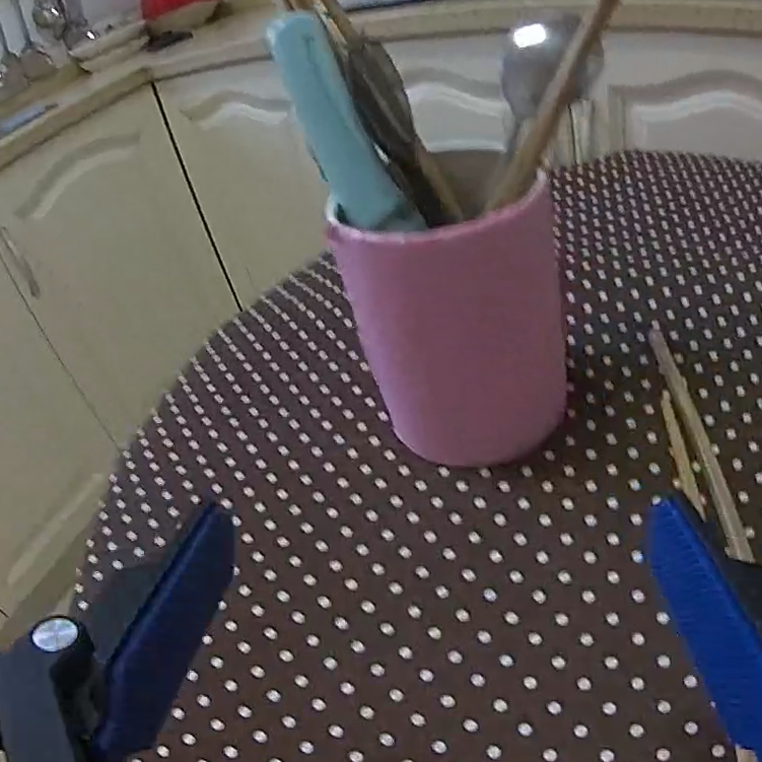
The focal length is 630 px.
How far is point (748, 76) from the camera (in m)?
0.613
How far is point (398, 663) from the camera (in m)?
0.201
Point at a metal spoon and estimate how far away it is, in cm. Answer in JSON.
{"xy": [36, 62], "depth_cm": 124.8}
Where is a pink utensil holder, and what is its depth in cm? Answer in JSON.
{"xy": [459, 309], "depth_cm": 22.0}
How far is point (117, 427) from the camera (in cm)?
112.9
